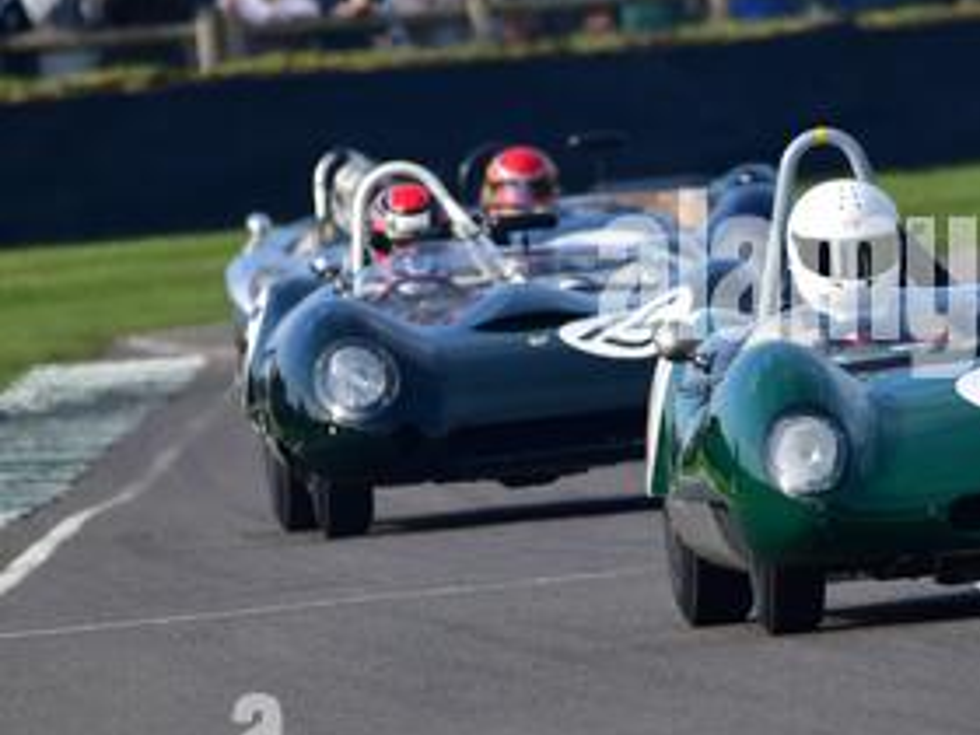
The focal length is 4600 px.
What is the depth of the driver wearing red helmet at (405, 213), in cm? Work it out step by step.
Edge pixels: (390, 184), (390, 254)
Physical span ≈ 27.7 cm
Span in the image = 254 - 184 = 70 px
Distance = focal length · physical span / span in the image = 4600 · 27.7 / 70 = 1820.3 cm
